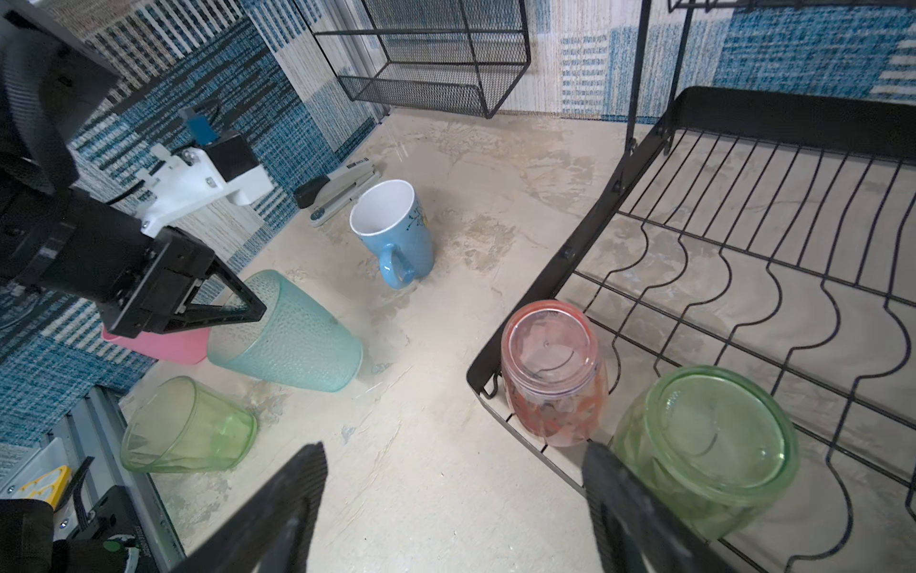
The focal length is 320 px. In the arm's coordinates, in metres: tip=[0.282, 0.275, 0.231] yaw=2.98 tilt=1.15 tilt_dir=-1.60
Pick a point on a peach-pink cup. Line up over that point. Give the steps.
Peach-pink cup: at (549, 367)
Going straight down, the gripper lands at: (533, 526)
Error right in the picture ≈ 0.033 m
Error up in the picture ≈ 0.071 m
Picture right, in the arm's axes = (cos(yaw), sin(yaw)) = (cos(2.98), sin(2.98)) = (-0.987, 0.161)
Picture up, in the arm's axes = (-sin(yaw), cos(yaw)) = (-0.161, -0.987)
Move = error right * picture right + error up * picture up = 0.033 * (-0.987, 0.161) + 0.071 * (-0.161, -0.987) = (-0.044, -0.065) m
New position = tip + move = (0.282, 0.275) + (-0.044, -0.065) = (0.238, 0.210) m
Distance to move = sqrt((-0.044)^2 + (-0.065)^2) = 0.078 m
Lined up before moving (within 0.02 m)? 0.078 >= 0.02, so no
